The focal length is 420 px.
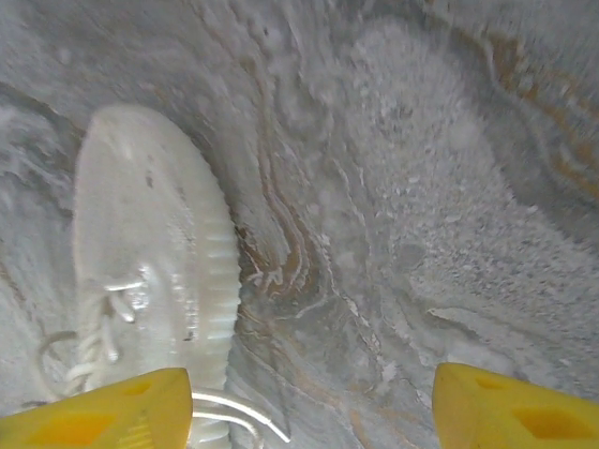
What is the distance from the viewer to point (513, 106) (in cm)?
16.1

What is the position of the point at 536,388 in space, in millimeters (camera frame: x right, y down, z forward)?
(44, 30, 75)

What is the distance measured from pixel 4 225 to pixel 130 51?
0.555 feet

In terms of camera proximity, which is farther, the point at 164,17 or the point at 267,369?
the point at 164,17

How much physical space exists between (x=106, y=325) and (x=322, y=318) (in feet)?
0.33

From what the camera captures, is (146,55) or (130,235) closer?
(130,235)

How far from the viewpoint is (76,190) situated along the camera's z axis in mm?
225

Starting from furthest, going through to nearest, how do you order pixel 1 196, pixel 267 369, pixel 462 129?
pixel 1 196 > pixel 267 369 > pixel 462 129

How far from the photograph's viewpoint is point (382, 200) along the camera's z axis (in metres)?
0.18

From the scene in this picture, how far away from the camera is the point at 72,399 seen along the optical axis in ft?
0.25

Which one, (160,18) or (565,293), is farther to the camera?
(160,18)

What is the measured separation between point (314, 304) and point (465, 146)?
0.320 ft

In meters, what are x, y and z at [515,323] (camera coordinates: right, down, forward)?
(0.085, 0.039, 0.160)

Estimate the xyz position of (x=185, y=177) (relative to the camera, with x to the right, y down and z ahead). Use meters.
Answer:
(-0.055, -0.023, 0.205)

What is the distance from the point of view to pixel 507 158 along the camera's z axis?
16.2 centimetres

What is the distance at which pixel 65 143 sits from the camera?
28.2 centimetres

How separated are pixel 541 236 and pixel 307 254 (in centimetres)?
10.0

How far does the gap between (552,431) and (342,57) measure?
0.551 ft

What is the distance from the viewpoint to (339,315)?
194mm

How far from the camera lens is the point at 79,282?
0.706ft

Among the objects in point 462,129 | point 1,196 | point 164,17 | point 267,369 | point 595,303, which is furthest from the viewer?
point 1,196

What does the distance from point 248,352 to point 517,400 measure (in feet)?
0.54

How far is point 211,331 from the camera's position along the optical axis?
20.1 centimetres
